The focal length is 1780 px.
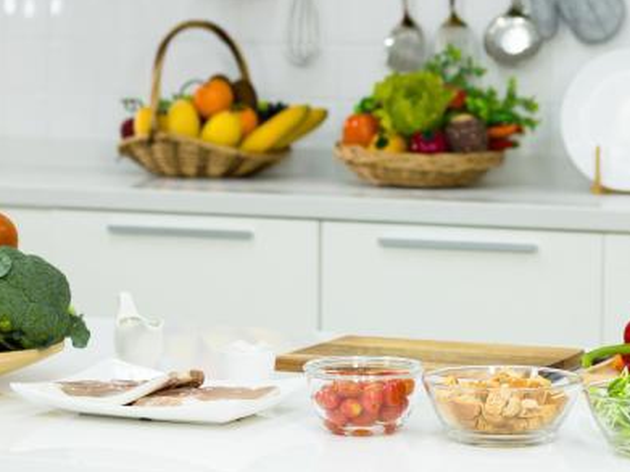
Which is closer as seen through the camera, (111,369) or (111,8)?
(111,369)

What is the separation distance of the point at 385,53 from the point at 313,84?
21cm

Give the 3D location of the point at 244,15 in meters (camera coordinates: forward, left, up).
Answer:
(4.49, 0.18, 0.56)

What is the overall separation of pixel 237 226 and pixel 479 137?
572 millimetres

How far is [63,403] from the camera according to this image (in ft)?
6.10

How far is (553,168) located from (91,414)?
246cm

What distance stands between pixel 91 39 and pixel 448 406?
3.08 meters

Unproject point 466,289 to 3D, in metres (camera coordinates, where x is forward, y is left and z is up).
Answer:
(3.58, -0.30, -0.11)

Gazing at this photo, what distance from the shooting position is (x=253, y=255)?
375 centimetres

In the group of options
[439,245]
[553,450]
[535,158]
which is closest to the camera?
[553,450]

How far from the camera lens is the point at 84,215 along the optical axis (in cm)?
388

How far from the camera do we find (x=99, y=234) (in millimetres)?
3875

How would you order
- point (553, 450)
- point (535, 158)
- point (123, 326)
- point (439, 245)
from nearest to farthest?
point (553, 450)
point (123, 326)
point (439, 245)
point (535, 158)

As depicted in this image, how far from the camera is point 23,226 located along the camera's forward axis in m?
3.96

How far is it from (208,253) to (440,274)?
0.52 metres

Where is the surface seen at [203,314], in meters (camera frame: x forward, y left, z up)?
(3.79, 0.23, -0.17)

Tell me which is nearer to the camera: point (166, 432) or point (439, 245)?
point (166, 432)

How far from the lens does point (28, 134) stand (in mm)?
4735

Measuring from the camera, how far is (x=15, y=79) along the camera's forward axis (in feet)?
15.6

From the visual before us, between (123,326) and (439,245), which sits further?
(439,245)

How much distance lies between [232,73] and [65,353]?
234cm

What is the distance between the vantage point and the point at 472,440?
5.72ft

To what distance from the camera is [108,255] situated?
152 inches
